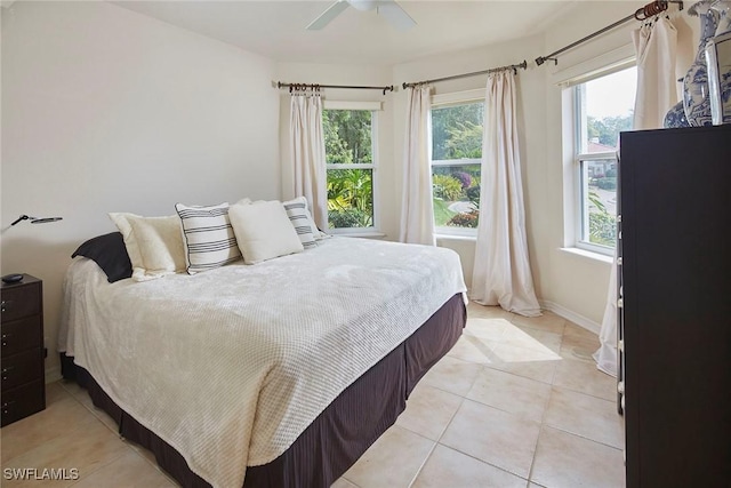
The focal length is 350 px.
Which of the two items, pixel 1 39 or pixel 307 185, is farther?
pixel 307 185

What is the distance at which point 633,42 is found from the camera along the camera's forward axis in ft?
7.07

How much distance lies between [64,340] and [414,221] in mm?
2979

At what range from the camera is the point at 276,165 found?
12.1 feet

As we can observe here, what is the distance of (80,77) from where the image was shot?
2.31m

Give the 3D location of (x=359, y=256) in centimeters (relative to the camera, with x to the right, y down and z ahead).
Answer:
(-4, 9, 241)

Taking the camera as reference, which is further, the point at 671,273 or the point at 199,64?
the point at 199,64

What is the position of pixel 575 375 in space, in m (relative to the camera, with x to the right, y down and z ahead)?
(1.27, 0.80, 2.14)

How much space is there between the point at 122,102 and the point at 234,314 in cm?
212

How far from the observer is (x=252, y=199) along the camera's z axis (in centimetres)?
346

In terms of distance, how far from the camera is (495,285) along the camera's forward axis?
3.36m

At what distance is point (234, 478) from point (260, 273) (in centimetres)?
113

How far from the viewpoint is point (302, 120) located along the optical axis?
3660 millimetres

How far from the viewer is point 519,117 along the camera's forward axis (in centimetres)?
327

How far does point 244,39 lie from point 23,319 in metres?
2.63

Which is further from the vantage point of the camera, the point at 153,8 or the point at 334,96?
the point at 334,96

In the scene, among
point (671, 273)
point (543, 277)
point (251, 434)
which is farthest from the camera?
point (543, 277)

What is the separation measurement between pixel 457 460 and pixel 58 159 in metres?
2.85

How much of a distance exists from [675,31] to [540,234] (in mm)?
1736

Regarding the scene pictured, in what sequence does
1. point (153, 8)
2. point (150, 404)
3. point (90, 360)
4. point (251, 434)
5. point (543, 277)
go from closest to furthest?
point (251, 434), point (150, 404), point (90, 360), point (153, 8), point (543, 277)

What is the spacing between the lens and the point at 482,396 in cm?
197

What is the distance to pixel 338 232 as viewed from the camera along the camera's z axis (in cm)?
401

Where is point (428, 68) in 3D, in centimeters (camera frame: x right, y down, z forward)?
(66, -183, 368)
